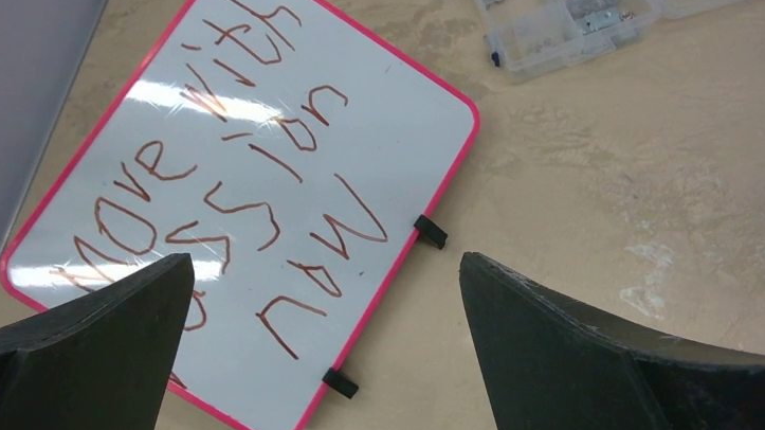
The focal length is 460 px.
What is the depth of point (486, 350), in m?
0.116
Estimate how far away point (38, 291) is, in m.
0.362
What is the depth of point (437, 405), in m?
0.378
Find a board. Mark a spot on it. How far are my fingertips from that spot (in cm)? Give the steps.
Where the fingertips would meet: pixel (323, 268), depth ≈ 14.8 cm
Board: pixel (400, 138), depth ≈ 41.1 cm
Forward = object depth - fingertip depth = 41.1 - 14.8 = 26.3 cm
Right of the fingertips ≈ 6.5 cm
Down from the fingertips ≈ -6.9 cm
Distance = √(forward² + right² + down²) = √(26.3² + 6.5² + (-6.9)²) = 28.0 cm
